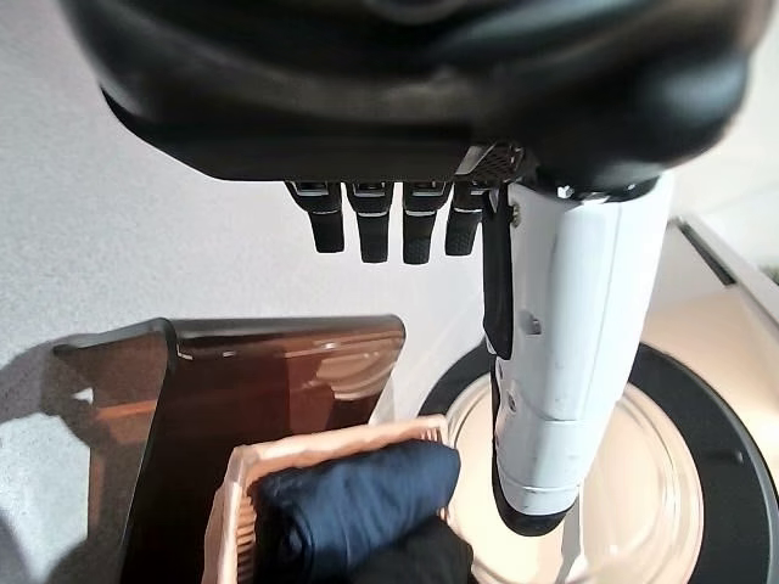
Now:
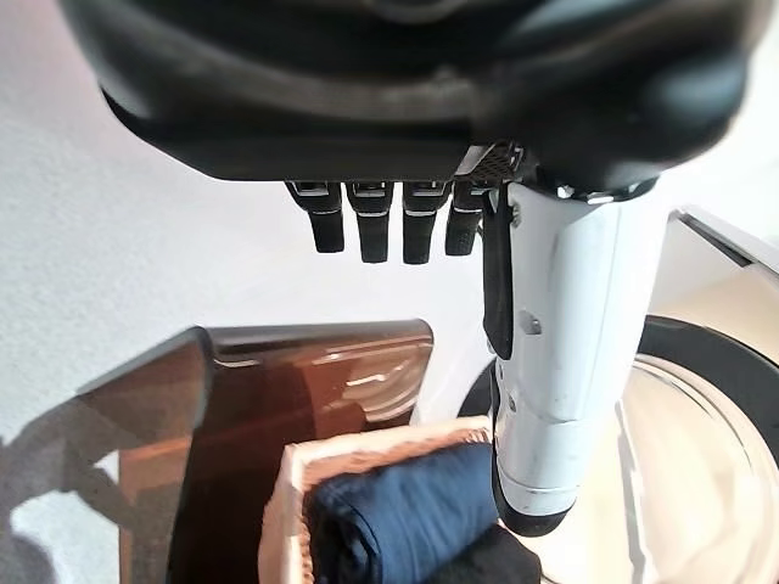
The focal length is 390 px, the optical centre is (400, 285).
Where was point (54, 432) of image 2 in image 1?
[30, 386]
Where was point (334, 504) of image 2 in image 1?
[277, 497]
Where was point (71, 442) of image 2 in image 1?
[46, 396]
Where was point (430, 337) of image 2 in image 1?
[401, 333]
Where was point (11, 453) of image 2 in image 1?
out of view
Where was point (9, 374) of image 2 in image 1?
out of view
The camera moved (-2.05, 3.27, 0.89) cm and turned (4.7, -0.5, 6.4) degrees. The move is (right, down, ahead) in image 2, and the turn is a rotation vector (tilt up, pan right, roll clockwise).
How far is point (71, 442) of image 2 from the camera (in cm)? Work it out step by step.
Match in image 1: (46, 396)
Lens distortion: small
Without the rotation = (46, 396) rotated by (-4.7, 0.5, -6.4) degrees = (58, 470)
Parallax in y = 470 - 442 = 28 px
Pixels from centre = 470 - 285 = 185 px
Depth = (focal length × move down - pixels from centre × move ahead) / parallax = (390 × 3.27 - 185 × 0.89) / 28 = (1275.3 - 164.65) / 28 = 1110.65 / 28 = 39.7 cm
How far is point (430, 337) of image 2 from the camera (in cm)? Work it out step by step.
Match in image 1: (401, 333)
Lens distortion: small
Without the rotation = (401, 333) rotated by (-4.7, 0.5, -6.4) degrees = (412, 365)
Parallax in y = 365 - 337 = 28 px
Pixels from centre = 365 - 285 = 80 px
Depth = (focal length × move down - pixels from centre × move ahead) / parallax = (390 × 3.27 - 80 × 0.89) / 28 = (1275.3 - 71.2) / 28 = 1204.1 / 28 = 43.0 cm
